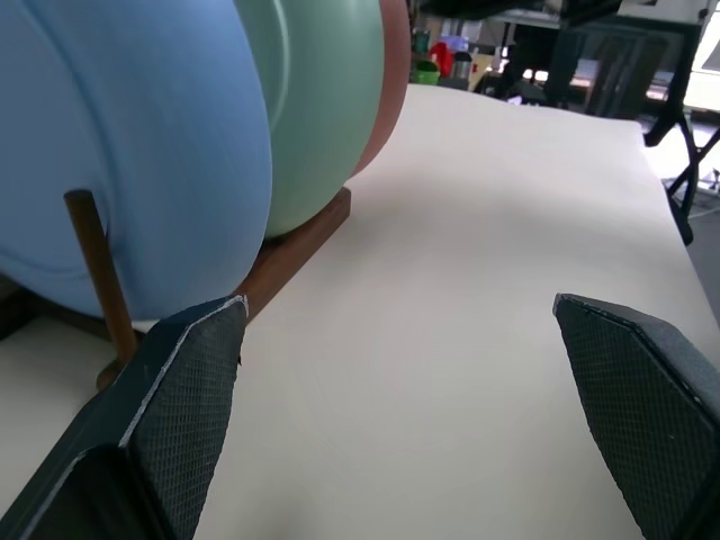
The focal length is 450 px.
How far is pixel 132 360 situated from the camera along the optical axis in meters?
0.07

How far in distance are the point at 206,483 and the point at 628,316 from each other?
0.08 m

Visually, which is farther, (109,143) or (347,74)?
(347,74)

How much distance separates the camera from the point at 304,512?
0.15m

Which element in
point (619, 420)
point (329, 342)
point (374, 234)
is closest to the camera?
point (619, 420)

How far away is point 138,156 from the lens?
0.409 ft

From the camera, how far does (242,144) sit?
13.1cm

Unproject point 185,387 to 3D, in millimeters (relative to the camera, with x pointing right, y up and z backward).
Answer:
(-27, -18, -70)

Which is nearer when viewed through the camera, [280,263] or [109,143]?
[109,143]

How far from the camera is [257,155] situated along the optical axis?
5.38 inches

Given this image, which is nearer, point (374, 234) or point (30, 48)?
point (30, 48)

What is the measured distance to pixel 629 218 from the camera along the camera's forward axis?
37.3 centimetres

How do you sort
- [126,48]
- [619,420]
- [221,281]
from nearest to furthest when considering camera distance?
1. [619,420]
2. [126,48]
3. [221,281]

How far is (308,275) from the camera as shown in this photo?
10.79 inches

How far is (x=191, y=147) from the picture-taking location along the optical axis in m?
0.12

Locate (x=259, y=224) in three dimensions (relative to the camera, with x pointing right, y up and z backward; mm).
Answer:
(-34, 16, -153)

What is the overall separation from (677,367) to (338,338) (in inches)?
6.98

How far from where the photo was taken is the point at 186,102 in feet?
0.39

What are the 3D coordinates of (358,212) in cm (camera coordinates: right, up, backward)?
(-0.1, 4.5, -34.2)

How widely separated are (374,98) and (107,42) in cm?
12.9

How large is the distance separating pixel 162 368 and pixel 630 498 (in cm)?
7.9

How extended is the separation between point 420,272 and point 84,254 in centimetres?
18.9
